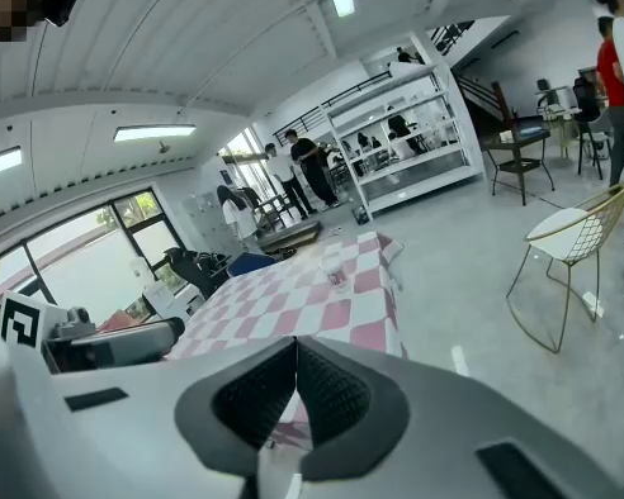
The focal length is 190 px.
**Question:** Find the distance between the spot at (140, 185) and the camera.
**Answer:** 2.84 m.

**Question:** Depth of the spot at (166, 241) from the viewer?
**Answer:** That's 3.35 m.

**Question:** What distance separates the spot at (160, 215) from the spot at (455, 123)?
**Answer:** My estimate is 5.75 m.

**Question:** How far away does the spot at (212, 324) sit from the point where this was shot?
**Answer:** The depth is 0.60 m.

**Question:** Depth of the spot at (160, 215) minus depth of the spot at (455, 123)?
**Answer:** Depth difference is 0.90 m.

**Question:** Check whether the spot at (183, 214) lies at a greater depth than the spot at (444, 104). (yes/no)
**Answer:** yes

